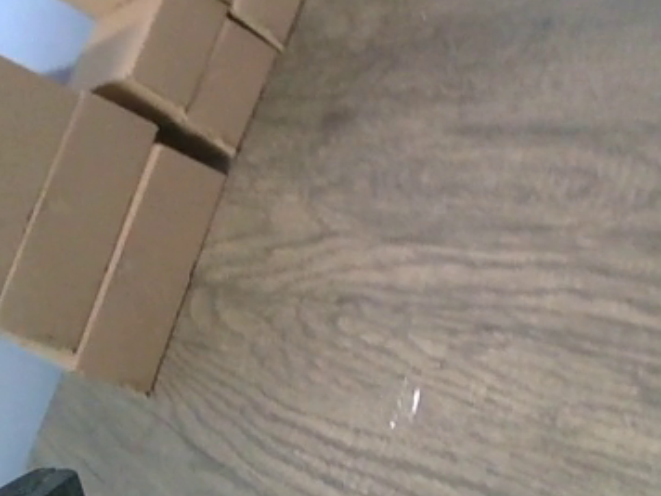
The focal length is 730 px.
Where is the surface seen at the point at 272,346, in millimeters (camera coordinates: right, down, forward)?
(-36, 62, 461)

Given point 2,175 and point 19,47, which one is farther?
point 19,47

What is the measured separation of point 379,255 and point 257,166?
0.649ft

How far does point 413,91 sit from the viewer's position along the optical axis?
0.438m

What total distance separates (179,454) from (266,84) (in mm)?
301

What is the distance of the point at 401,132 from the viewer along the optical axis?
433 millimetres

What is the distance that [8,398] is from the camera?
2.572 ft

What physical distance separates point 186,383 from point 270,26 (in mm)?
291

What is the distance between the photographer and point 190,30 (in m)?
0.573

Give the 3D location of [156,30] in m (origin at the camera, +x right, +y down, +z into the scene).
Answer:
(-0.129, -0.163, 0.559)

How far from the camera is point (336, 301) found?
42.4 centimetres

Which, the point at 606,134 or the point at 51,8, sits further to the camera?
the point at 51,8

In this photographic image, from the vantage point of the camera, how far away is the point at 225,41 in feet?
1.931

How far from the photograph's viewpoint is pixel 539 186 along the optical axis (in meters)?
0.329

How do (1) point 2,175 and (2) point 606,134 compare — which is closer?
(2) point 606,134

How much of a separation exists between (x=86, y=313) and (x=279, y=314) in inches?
6.49

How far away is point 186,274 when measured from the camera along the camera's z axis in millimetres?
586

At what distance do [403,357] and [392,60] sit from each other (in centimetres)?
20.9

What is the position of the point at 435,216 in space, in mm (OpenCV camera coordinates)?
(56, -17, 380)

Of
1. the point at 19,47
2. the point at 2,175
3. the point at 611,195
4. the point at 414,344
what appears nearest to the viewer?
the point at 611,195

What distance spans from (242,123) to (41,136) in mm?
151

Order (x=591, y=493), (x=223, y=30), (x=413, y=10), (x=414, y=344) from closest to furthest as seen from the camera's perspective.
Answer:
(x=591, y=493) < (x=414, y=344) < (x=413, y=10) < (x=223, y=30)

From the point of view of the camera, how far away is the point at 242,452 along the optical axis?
44.6cm
